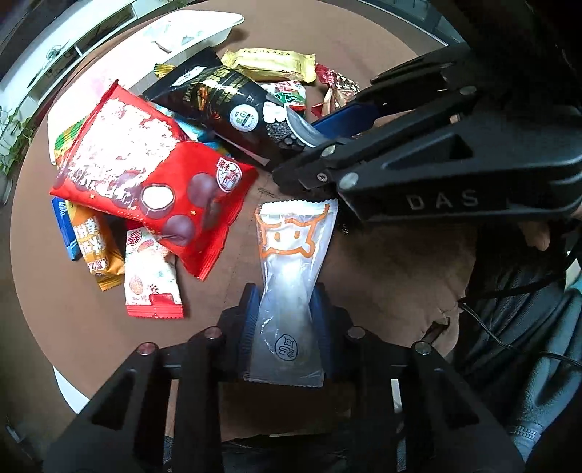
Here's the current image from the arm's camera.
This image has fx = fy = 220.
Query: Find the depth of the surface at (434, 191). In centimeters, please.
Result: 5.3 centimeters
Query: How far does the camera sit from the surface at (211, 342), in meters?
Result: 0.073 meters
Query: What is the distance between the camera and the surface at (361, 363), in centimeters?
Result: 6.3 centimeters
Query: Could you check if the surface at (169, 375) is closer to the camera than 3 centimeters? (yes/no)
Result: no
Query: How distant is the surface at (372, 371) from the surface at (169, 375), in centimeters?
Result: 7.3 centimeters
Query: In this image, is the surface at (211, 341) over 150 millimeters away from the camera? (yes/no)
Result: no
